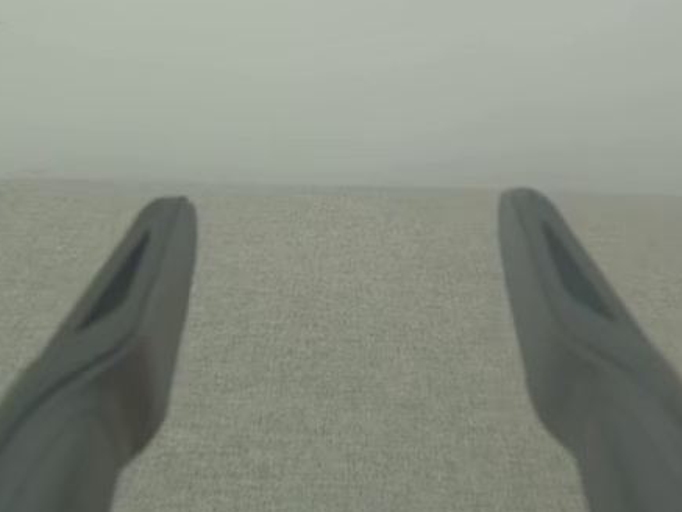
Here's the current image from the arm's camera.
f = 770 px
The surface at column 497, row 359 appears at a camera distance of 32 cm.
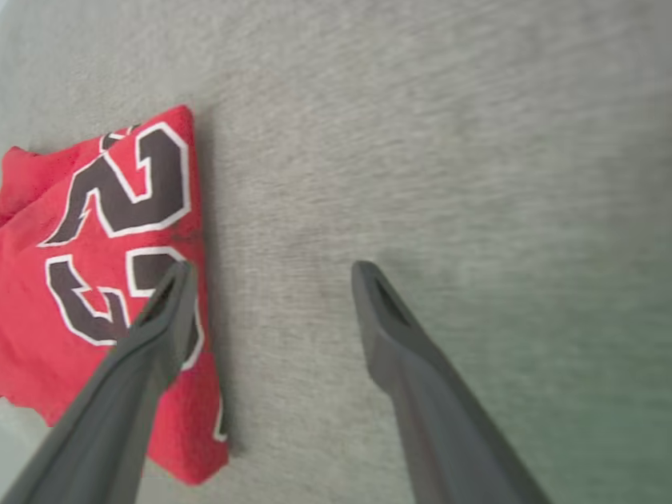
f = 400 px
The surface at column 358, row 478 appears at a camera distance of 12 cm.
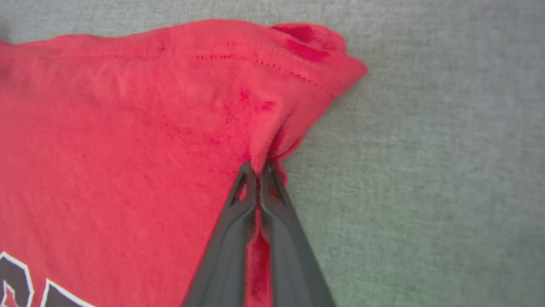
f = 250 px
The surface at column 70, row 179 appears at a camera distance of 13 cm.
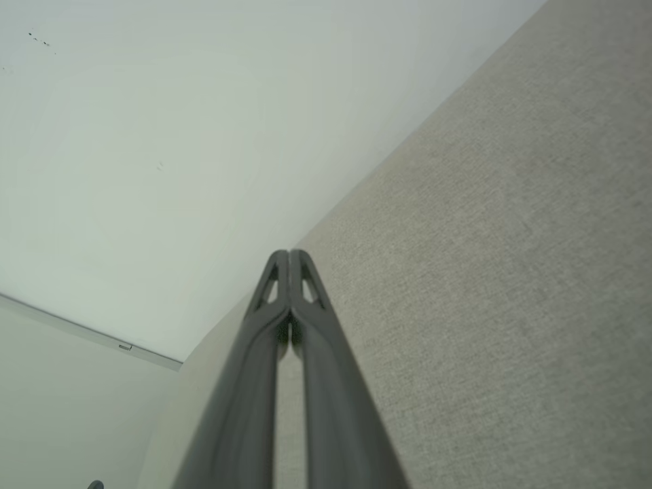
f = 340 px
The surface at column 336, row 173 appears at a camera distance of 64 cm.
